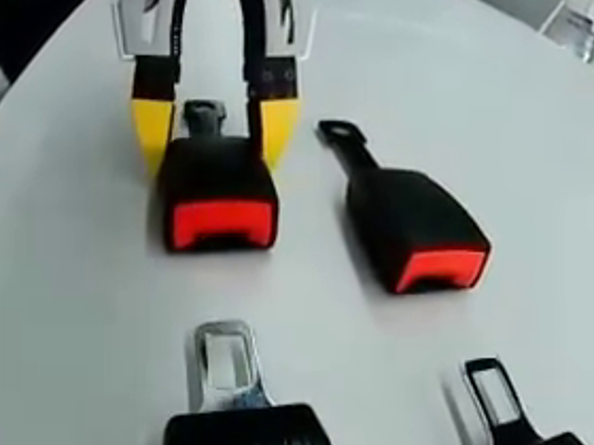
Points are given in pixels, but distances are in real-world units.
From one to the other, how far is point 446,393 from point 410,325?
3.6 cm

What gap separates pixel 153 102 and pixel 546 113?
1.560 ft

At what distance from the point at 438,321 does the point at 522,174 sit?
0.210 meters

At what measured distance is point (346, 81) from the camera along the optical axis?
41.5cm

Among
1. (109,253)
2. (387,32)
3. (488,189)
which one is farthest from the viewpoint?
(387,32)

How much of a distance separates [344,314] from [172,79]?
0.454 ft

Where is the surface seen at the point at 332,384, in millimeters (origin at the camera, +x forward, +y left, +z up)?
(163, -14, -61)

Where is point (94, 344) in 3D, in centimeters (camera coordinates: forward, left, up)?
(15.8, 7.9, -4.6)

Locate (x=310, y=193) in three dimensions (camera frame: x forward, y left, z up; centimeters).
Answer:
(25.9, -0.8, 1.7)

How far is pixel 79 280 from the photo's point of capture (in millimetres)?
183

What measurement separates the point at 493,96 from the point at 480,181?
0.718ft

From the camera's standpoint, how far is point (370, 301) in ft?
0.661

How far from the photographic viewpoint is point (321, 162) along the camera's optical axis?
0.290 metres

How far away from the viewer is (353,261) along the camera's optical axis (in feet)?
0.722

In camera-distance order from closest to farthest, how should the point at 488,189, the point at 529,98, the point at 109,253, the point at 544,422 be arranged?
the point at 544,422 < the point at 109,253 < the point at 488,189 < the point at 529,98

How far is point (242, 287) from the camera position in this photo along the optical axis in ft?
0.640

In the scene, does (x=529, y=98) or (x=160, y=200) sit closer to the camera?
(x=160, y=200)

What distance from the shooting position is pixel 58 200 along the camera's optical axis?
0.735ft

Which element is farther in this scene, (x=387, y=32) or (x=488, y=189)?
(x=387, y=32)

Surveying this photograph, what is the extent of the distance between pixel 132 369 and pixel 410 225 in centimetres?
13.3

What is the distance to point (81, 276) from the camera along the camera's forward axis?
185mm

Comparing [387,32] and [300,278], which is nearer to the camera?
[300,278]

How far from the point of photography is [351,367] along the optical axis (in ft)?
0.561
